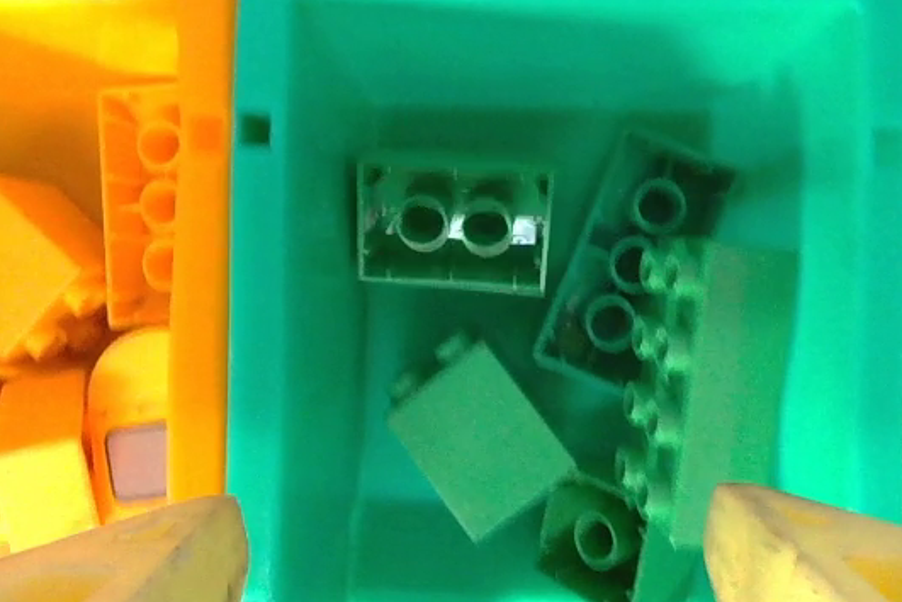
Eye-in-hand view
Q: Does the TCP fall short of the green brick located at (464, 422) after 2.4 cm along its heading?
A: Yes
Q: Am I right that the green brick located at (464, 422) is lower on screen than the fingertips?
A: No
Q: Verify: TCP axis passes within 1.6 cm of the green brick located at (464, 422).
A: No
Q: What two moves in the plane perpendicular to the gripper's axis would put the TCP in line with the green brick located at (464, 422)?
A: 0.2 cm to the left, 3.0 cm down
